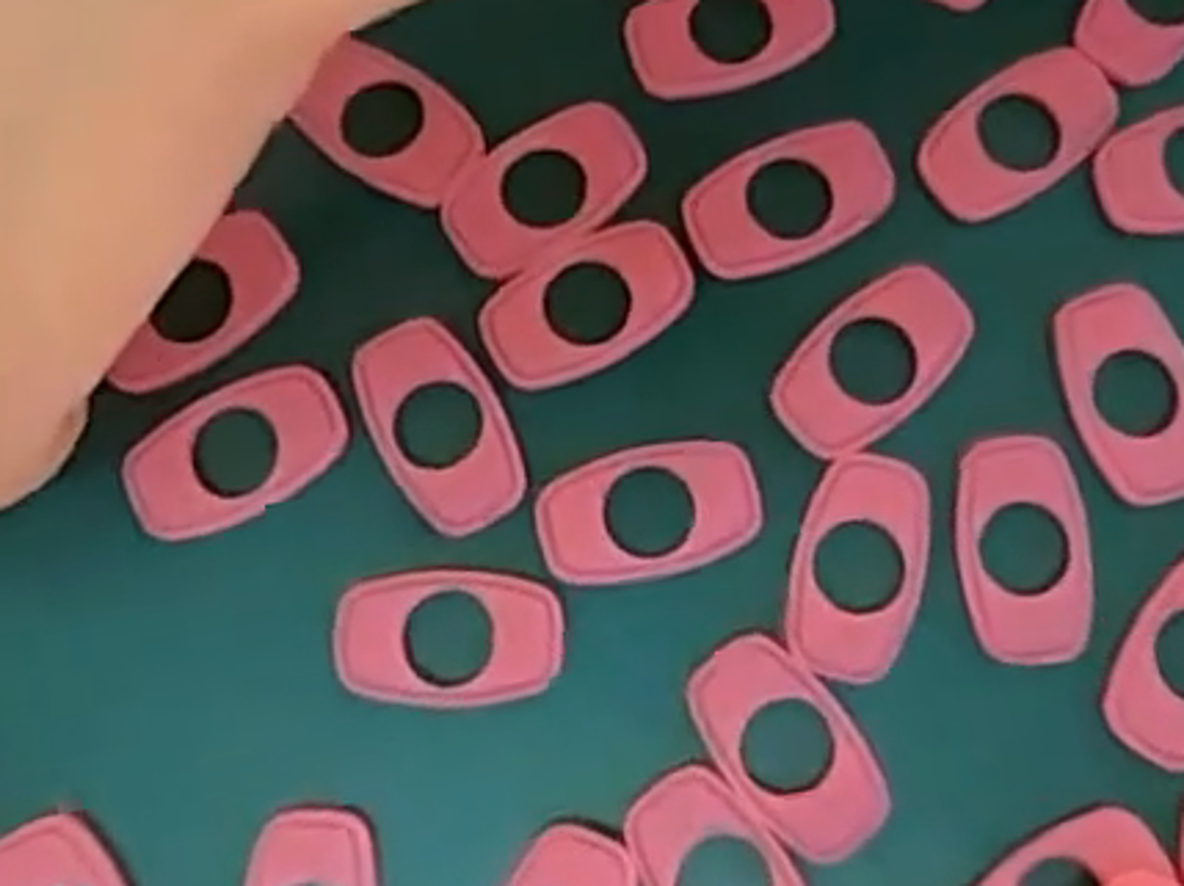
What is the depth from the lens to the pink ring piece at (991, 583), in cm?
22.9
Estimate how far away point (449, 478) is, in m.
0.23
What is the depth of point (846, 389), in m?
0.23
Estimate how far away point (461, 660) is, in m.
0.22
